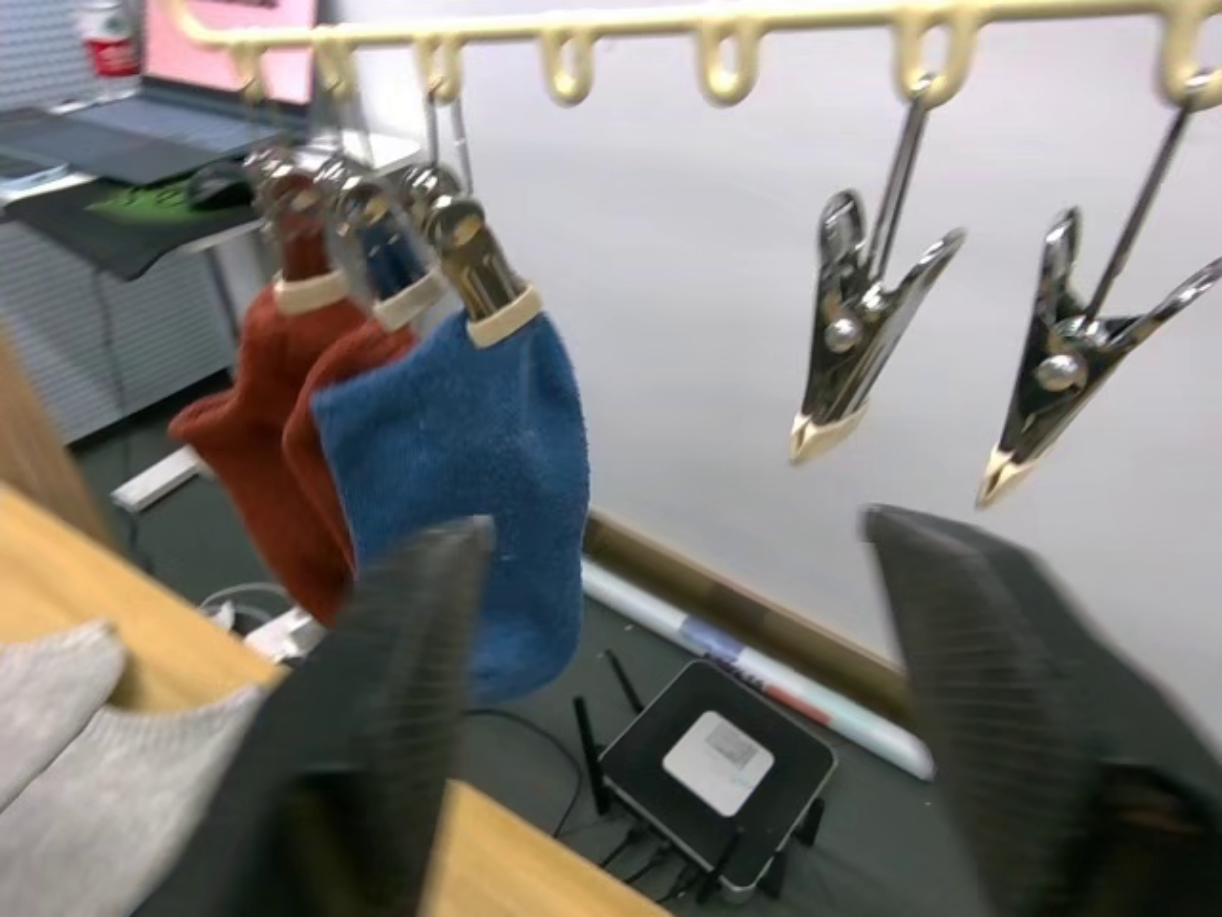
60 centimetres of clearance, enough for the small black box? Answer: yes
